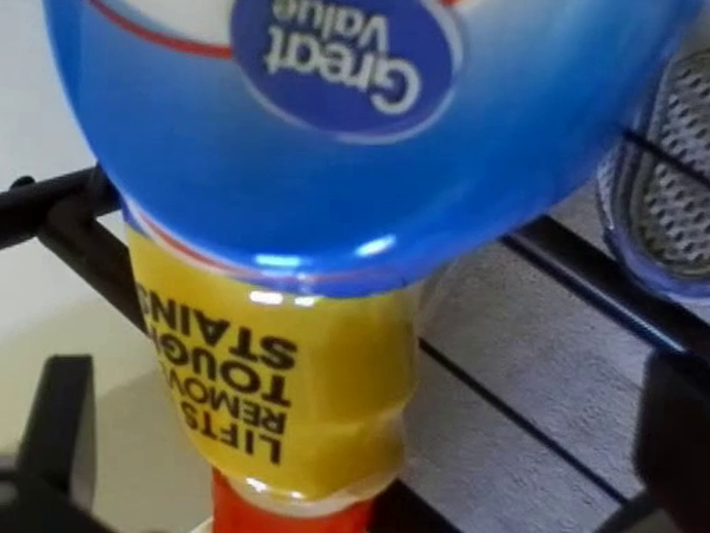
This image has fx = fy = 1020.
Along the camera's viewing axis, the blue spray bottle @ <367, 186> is 141 millimeters out.
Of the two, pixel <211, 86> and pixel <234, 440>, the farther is pixel <234, 440>.
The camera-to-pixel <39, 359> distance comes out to 1038 millimeters.
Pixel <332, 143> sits 138 millimeters from the camera.
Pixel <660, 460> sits 163 millimeters from the camera.
